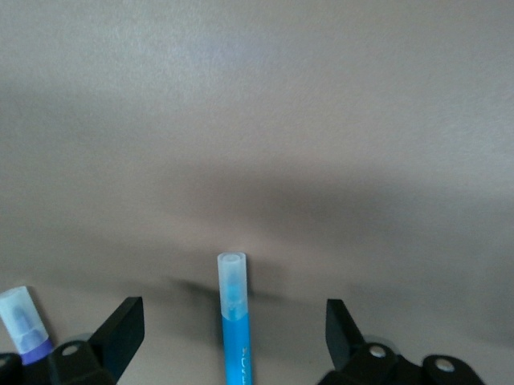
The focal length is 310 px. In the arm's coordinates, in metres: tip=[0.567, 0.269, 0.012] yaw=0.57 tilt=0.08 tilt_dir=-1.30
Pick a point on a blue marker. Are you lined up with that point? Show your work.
Blue marker: pixel (233, 320)
Spot straight below the gripper: (239, 296)
Gap right in the picture ≈ -0.004 m
Gap up in the picture ≈ -0.014 m
Picture right, in the arm's axes = (cos(yaw), sin(yaw)) = (cos(0.57), sin(0.57)) = (0.842, 0.540)
Picture up, in the arm's axes = (-sin(yaw), cos(yaw)) = (-0.540, 0.842)
Move = gap right · picture right + gap up · picture up = -0.004 · (0.842, 0.540) + (-0.014) · (-0.540, 0.842) = (0.004, -0.014) m
New position = tip + move = (0.567, 0.269) + (0.004, -0.014) = (0.571, 0.255) m
Length of the move = √(0.004² + (-0.014)²) = 0.015 m
Lined up (within 0.02 m)? 0.015 < 0.02, so yes
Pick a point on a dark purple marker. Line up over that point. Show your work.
Dark purple marker: pixel (22, 325)
Spot straight below the gripper: (239, 296)
Gap right in the picture ≈ -0.127 m
Gap up in the picture ≈ -0.017 m
Picture right, in the arm's axes = (cos(yaw), sin(yaw)) = (cos(0.57), sin(0.57)) = (0.842, 0.540)
Picture up, in the arm's axes = (-sin(yaw), cos(yaw)) = (-0.540, 0.842)
Move = gap right · picture right + gap up · picture up = -0.127 · (0.842, 0.540) + (-0.017) · (-0.540, 0.842) = (-0.098, -0.083) m
New position = tip + move = (0.567, 0.269) + (-0.098, -0.083) = (0.469, 0.186) m
Length of the move = √((-0.098)² + (-0.083)²) = 0.128 m
Lined up before the move (within 0.02 m)? 0.128 ≥ 0.02, so no
